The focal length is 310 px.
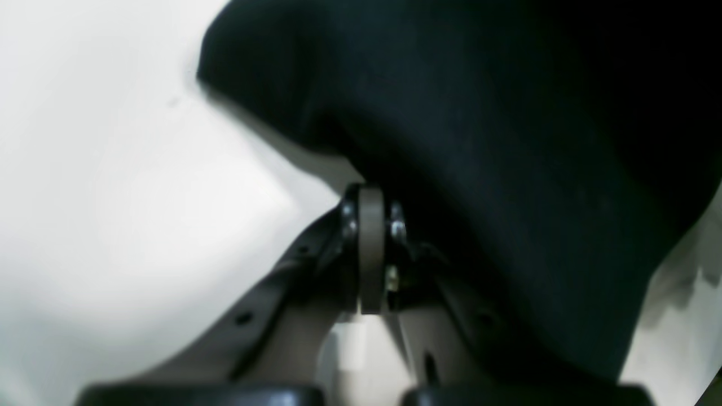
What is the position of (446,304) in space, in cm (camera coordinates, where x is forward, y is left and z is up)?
(6.9, -1.8, -2.2)

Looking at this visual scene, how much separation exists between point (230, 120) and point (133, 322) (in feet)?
0.271

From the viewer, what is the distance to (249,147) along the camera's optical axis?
0.119m

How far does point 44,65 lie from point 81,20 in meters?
0.023

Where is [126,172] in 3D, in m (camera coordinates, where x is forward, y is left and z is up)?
(0.114, 0.090, 0.013)

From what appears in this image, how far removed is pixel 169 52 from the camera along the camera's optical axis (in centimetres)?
11.9

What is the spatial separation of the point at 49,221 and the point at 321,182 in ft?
0.329

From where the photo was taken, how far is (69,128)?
0.374 ft

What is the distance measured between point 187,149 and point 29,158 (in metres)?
0.058

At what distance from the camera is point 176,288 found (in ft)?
0.368

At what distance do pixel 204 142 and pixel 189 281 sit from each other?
5.3 cm

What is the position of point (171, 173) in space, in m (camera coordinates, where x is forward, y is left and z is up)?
(0.116, 0.074, 0.012)

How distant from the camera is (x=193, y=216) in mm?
115

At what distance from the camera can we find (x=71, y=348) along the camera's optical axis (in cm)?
10.8

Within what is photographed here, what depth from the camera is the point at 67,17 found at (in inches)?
4.59

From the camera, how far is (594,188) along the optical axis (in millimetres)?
128

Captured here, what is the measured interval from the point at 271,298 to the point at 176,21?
121mm

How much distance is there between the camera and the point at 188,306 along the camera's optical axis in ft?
0.368
